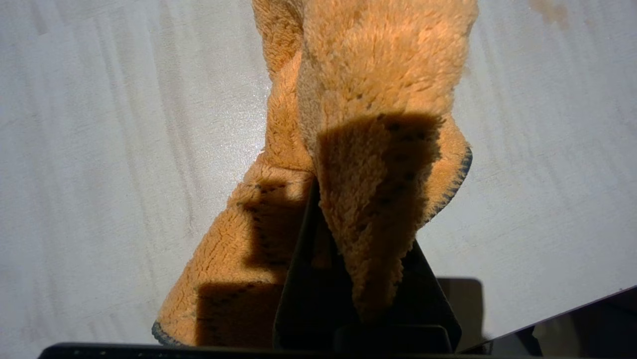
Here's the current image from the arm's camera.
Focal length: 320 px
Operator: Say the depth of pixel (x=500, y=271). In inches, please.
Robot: 5.8 in
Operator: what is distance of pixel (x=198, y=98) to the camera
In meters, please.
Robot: 0.148 m
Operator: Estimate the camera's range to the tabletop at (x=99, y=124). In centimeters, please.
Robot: 14.7 cm
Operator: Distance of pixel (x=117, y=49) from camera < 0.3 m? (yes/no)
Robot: Yes
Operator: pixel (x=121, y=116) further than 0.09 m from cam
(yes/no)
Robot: Yes
